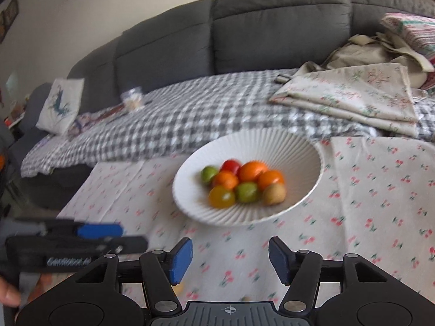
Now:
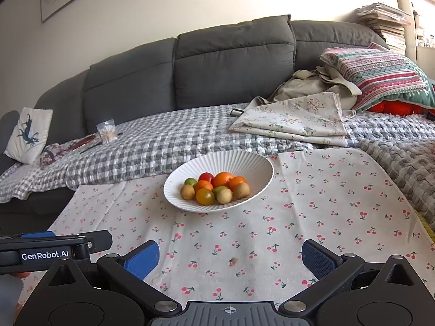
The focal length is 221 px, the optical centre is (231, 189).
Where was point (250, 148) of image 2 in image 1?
[295, 127]
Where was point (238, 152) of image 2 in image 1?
[278, 132]
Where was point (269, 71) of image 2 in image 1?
[321, 33]
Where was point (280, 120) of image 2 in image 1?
[335, 92]
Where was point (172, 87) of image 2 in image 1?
[211, 50]
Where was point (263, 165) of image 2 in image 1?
[308, 155]
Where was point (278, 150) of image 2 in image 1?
[331, 133]
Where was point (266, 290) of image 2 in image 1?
out of view
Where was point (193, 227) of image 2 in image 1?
[204, 237]
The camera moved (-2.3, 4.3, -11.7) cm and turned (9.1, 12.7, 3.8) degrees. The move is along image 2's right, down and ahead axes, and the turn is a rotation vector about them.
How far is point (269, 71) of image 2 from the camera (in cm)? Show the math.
Same point in image 1: (321, 33)
Lens distortion: too large to triangulate
Depth by eye ≈ 85.7 cm
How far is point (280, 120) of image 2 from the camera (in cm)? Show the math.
Same point in image 1: (335, 92)
Lens distortion: too large to triangulate
Depth by eye ≈ 58.9 cm
